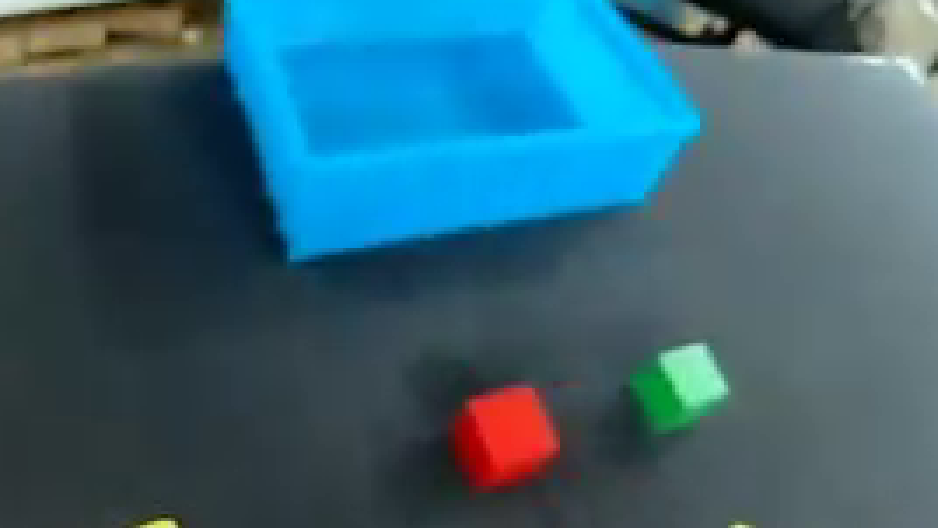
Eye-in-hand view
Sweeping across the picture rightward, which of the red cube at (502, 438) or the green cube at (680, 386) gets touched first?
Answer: the red cube
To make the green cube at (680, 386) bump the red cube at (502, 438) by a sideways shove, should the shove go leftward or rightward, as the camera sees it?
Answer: leftward
